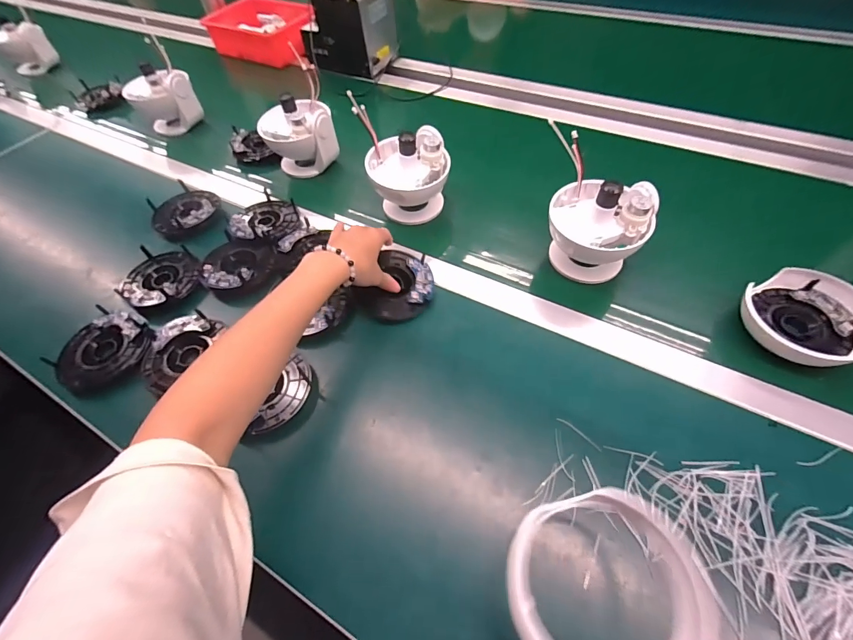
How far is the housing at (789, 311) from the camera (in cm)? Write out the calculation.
Endpoints: (740, 317), (852, 317)
Actual size ≈ 12.0 cm
Size in pixels = 852 − 740 = 112 px
Focal length ≈ 380 px
Depth = focal length × actual size / size in pixels = 380 × 12.0 / 112 = 40.7 cm
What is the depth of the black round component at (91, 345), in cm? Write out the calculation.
Endpoints: (63, 386), (138, 315)
Actual size ≈ 12.2 cm
Size in pixels = √((138 − 63)² + (386 − 315)²) = 103 px
Depth = focal length × actual size / size in pixels = 380 × 12.2 / 103 = 45.0 cm
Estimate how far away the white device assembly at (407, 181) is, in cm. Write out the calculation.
Endpoints: (419, 127), (418, 225)
Actual size ≈ 14.2 cm
Size in pixels = √((419 − 418)² + (225 − 127)²) = 98 px
Depth = focal length × actual size / size in pixels = 380 × 14.2 / 98 = 55.1 cm
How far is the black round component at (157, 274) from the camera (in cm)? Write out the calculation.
Endpoints: (119, 283), (200, 283)
Actual size ≈ 11.0 cm
Size in pixels = 200 − 119 = 81 px
Depth = focal length × actual size / size in pixels = 380 × 11.0 / 81 = 51.6 cm
